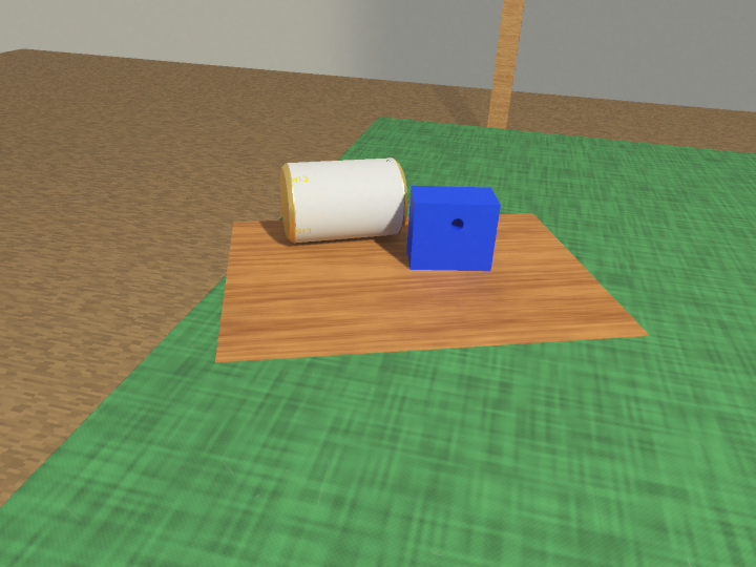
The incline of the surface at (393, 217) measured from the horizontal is 80 deg.
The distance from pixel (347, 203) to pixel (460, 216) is 4.0 inches.
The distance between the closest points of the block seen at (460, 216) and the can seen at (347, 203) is 0.2 inches.
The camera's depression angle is 30 deg.
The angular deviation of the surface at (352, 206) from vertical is 12 deg.
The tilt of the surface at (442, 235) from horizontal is 90 deg.
